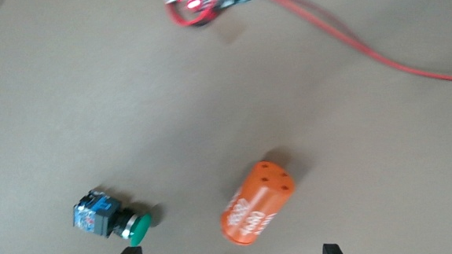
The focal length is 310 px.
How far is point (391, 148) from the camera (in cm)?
28.7
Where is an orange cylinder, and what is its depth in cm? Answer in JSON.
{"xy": [268, 188], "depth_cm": 27.6}
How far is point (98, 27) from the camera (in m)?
0.264
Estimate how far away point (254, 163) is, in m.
0.314
